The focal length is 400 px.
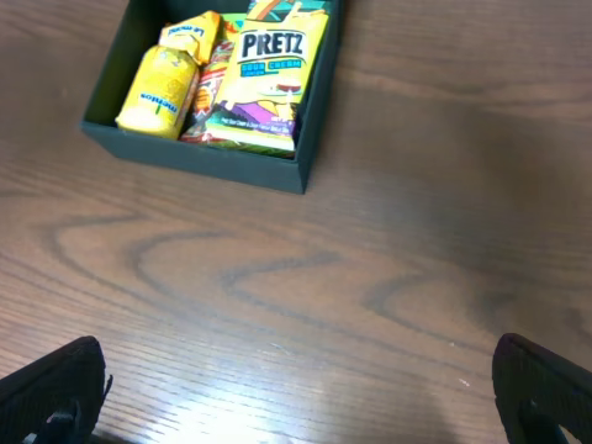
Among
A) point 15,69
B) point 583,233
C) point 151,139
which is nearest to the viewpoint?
point 151,139

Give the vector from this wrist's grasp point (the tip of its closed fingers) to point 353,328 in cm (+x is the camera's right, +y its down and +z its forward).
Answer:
(5.3, 6.1, 26.5)

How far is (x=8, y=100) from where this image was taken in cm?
44.6

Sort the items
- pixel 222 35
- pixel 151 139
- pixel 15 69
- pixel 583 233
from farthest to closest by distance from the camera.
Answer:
pixel 15 69 → pixel 222 35 → pixel 583 233 → pixel 151 139

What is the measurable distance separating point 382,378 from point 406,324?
5.0 cm

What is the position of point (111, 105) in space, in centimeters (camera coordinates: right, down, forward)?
(-17.6, -11.1, 37.8)

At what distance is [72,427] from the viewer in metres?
0.09

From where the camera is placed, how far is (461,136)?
399mm

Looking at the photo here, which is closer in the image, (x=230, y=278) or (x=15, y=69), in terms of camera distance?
(x=230, y=278)

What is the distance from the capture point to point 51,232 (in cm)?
40.2

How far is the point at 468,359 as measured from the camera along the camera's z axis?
1.140 ft

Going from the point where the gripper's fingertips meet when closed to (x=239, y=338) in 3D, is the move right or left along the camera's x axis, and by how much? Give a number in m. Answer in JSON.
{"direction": "left", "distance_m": 0.050}

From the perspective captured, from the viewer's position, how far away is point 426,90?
1.361ft

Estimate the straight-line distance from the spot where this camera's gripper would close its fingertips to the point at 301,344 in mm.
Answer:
275

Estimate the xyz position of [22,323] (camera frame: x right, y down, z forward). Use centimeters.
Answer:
(-26.3, 9.8, 38.0)

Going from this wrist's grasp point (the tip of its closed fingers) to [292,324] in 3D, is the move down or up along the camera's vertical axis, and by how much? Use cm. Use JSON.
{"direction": "down", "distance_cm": 5.9}

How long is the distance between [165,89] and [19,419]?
345 millimetres

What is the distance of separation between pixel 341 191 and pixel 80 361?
12.73 inches

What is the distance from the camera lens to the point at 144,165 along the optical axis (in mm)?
413

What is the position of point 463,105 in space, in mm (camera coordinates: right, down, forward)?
(171, -119, 408)

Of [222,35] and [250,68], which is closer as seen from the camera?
[250,68]

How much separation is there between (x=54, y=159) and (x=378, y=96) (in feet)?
1.15

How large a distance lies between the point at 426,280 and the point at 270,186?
0.17 metres

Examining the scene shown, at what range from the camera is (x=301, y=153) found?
0.34 metres

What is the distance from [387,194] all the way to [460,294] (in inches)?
4.45

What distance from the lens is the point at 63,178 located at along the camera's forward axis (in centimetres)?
41.6
